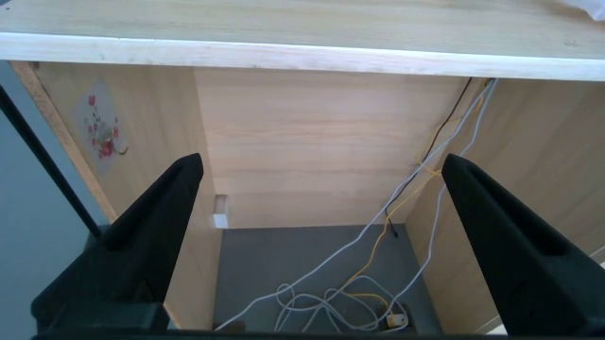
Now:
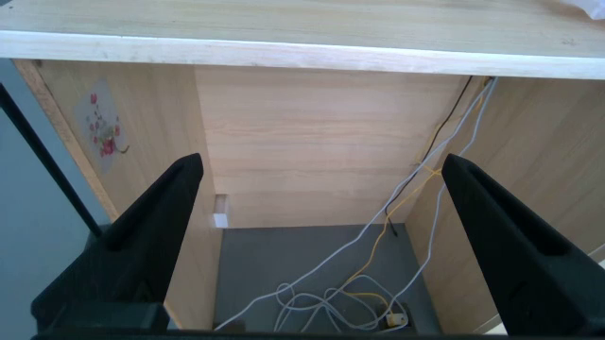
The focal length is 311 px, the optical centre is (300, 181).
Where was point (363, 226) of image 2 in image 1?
[363, 226]
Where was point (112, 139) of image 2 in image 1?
[110, 140]
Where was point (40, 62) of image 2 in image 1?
[37, 64]
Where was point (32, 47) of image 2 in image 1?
[29, 49]
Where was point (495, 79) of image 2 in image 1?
[496, 80]
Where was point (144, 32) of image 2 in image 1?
[142, 34]
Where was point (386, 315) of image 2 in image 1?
[386, 316]
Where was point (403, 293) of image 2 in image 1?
[403, 293]
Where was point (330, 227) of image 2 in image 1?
[330, 227]
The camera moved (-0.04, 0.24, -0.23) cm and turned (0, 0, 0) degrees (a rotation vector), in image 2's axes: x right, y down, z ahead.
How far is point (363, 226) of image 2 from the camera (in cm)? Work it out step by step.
Match in image 1: (363, 226)
Lens distortion: small
Corrected for the turn = (363, 226) rotated by (0, 0, 0) degrees = (363, 226)
Shift in x = 363 − 363 = 0 px, too small to triangulate
Depth ≈ 118.9 cm
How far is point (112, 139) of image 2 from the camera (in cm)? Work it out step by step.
Match in image 1: (110, 140)
Lens distortion: small
Corrected for the turn = (110, 140) rotated by (0, 0, 0) degrees = (110, 140)
Shift in x = 110 − 112 = -2 px, too small to triangulate
Depth ≈ 33.7 cm
